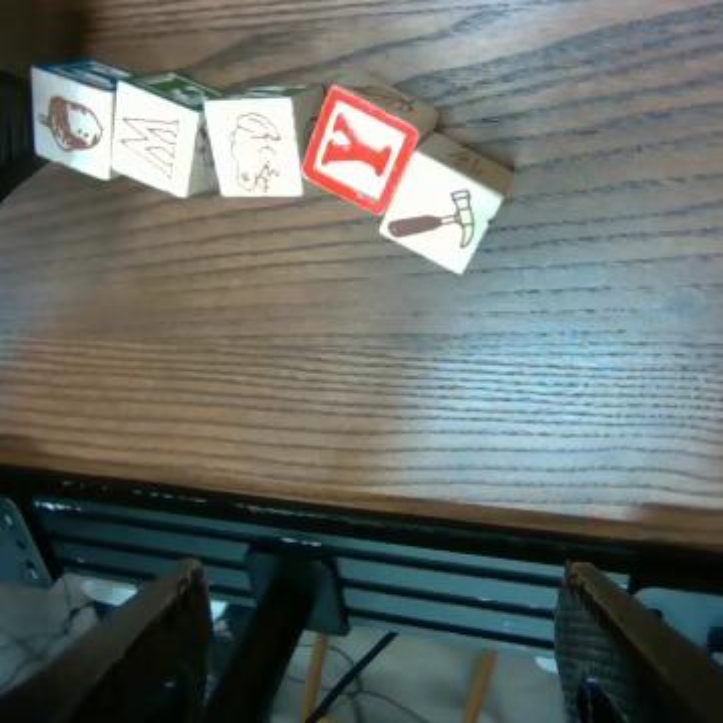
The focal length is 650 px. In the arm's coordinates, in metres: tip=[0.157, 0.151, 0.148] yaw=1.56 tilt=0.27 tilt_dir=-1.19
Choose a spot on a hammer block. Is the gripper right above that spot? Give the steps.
Hammer block: pixel (454, 187)
Where the gripper would land: (498, 235)
Gap right in the image ~ -0.012 m
Gap up in the image ~ 0.024 m
Image right, in the arm's axes = (cos(yaw), sin(yaw)) = (cos(1.56), sin(1.56)) = (0.011, 1.000)
Image up, in the arm's axes = (-sin(yaw), cos(yaw)) = (-1.000, 0.011)
Move = gap right * image right + gap up * image up = -0.012 * (0.011, 1.000) + 0.024 * (-1.000, 0.011) = (-0.024, -0.012) m
Target = tip + move = (0.157, 0.151) + (-0.024, -0.012) = (0.133, 0.139) m
Length of the move = sqrt((-0.024)**2 + (-0.012)**2) = 0.027 m
Lined up (within 0.02 m)? 0.027 >= 0.02, so no
